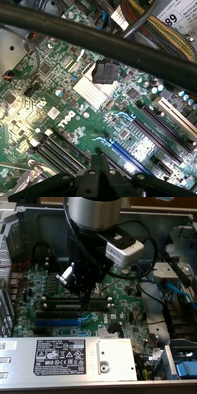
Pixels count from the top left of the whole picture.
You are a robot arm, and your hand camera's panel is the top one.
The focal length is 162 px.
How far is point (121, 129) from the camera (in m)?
0.215
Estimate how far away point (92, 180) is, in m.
0.096
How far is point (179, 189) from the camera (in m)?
0.086
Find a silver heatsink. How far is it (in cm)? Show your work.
Position in the image: (92, 89)
Edge pixels: (83, 75), (108, 97)
Span in pixels = sqrt((108 - 83)^2 + (97 - 75)^2) = 33 px
Actual span: about 4.2 cm
Depth = focal length * actual span / span in pixels = 162 * 4.2 / 33 = 20.6 cm
